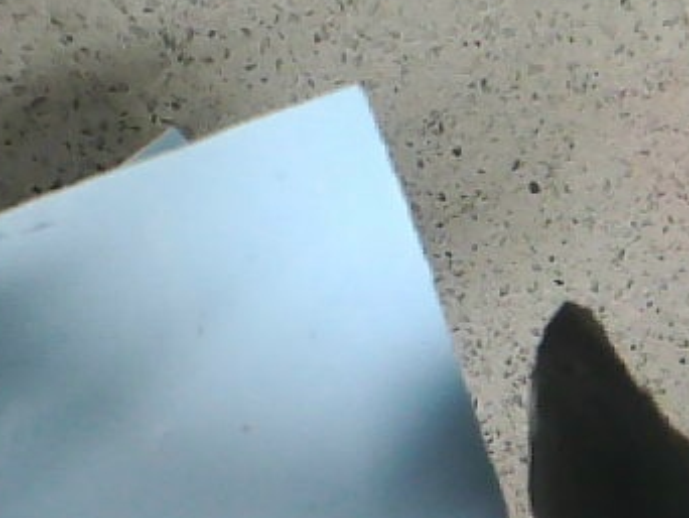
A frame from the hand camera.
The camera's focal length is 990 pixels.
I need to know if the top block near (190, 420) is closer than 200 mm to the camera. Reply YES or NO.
YES

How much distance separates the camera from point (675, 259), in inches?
10.7 in

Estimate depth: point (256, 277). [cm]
11.4 cm

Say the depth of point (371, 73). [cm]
24.5 cm

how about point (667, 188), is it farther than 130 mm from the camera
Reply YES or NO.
YES

